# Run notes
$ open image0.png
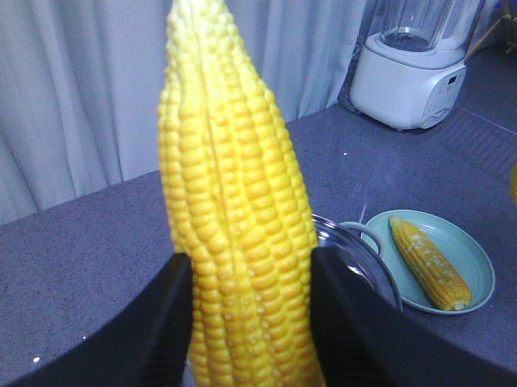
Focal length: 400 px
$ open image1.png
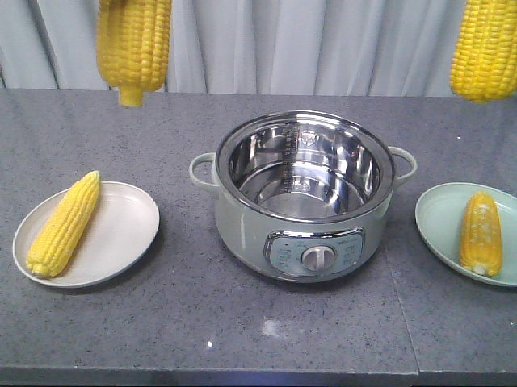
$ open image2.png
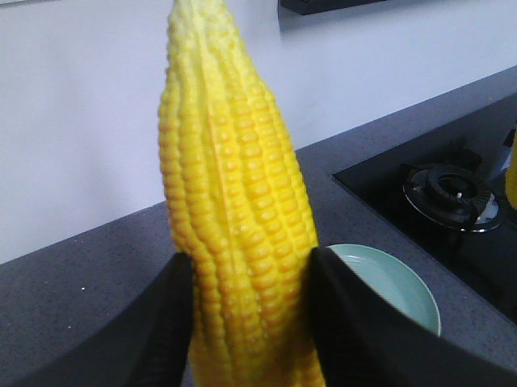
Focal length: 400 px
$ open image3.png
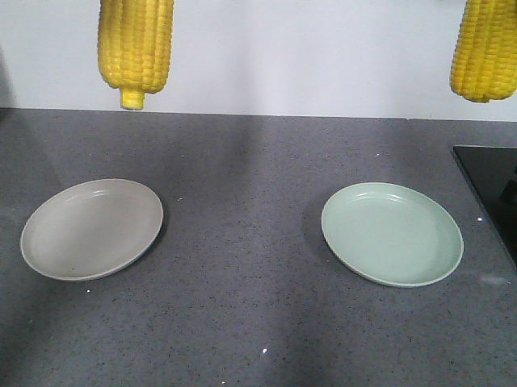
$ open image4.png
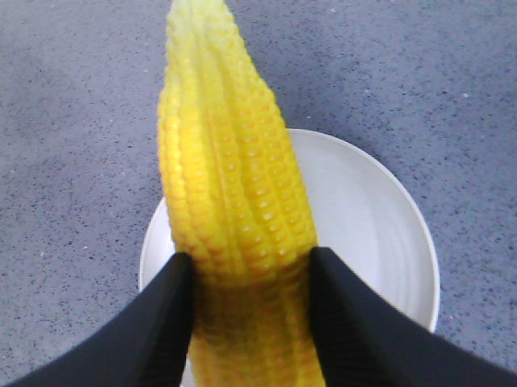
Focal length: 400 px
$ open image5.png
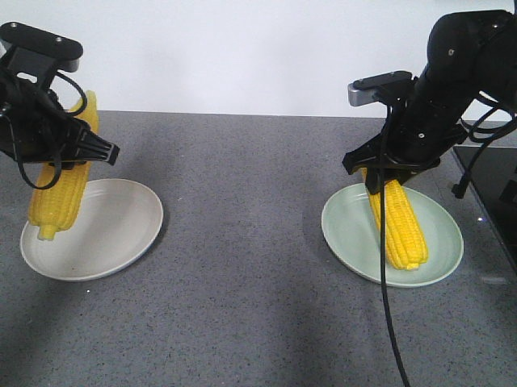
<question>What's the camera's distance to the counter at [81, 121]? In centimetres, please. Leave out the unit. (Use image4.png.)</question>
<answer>36.0</answer>
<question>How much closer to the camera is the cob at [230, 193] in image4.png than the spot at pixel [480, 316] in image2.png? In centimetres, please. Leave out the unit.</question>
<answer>43.1</answer>
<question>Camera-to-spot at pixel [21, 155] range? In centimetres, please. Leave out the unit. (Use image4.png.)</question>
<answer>36.5</answer>
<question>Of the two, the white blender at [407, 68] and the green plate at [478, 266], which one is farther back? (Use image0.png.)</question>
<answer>white blender</answer>
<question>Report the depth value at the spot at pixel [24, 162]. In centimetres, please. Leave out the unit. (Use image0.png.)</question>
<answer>57.9</answer>
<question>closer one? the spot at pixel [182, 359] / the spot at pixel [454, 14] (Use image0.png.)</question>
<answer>spot at pixel [182, 359]</answer>
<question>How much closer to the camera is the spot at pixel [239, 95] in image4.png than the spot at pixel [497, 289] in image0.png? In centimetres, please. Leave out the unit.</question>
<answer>47.4</answer>
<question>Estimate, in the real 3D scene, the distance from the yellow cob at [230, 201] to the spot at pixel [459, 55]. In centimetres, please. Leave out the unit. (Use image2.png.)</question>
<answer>102.1</answer>
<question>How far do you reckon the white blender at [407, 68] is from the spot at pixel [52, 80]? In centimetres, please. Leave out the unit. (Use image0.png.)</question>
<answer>67.6</answer>
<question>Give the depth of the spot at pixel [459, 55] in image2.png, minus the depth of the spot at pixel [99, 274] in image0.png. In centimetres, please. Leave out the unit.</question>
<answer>38.8</answer>
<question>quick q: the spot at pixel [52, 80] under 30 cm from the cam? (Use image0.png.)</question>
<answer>No.</answer>
